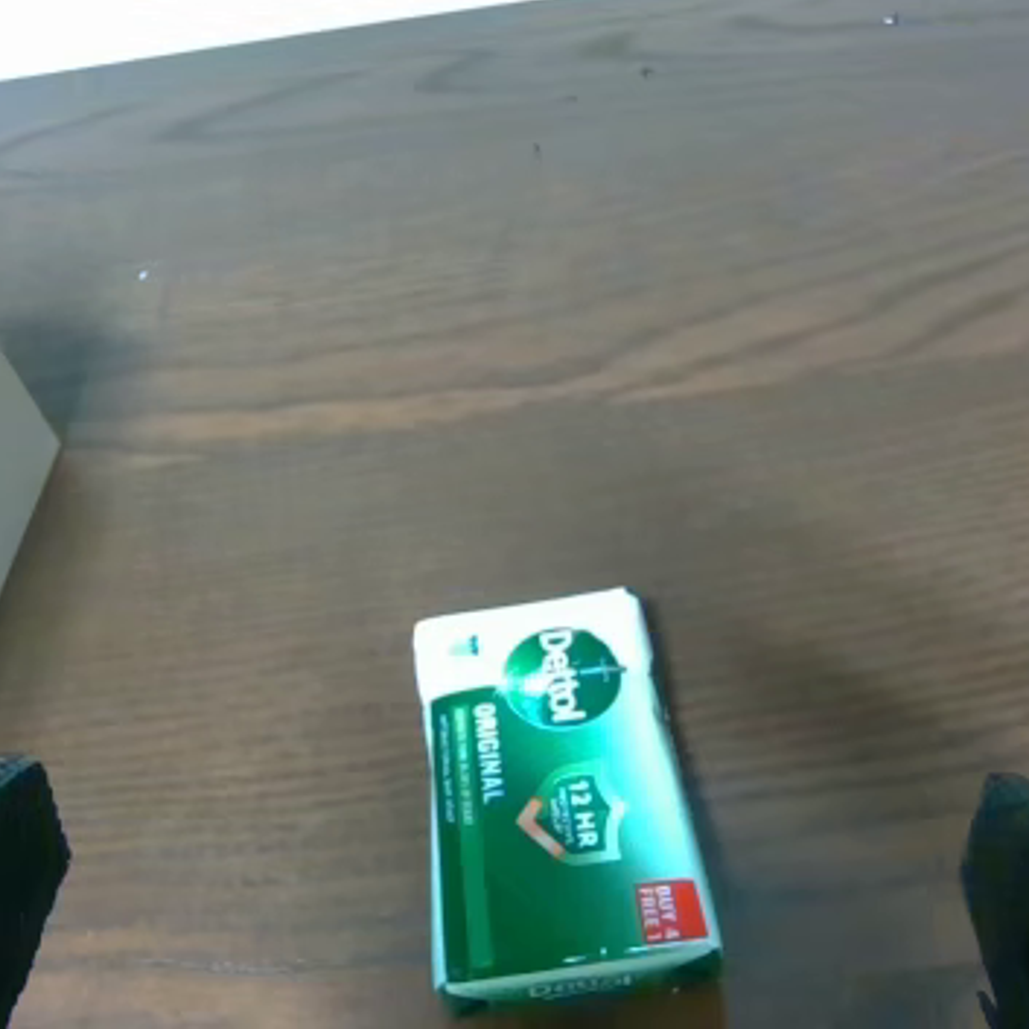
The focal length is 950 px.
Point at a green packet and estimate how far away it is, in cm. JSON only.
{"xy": [569, 881], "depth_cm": 18.7}
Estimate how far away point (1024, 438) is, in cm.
28.5
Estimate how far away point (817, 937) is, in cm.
20.0
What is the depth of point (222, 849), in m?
0.23
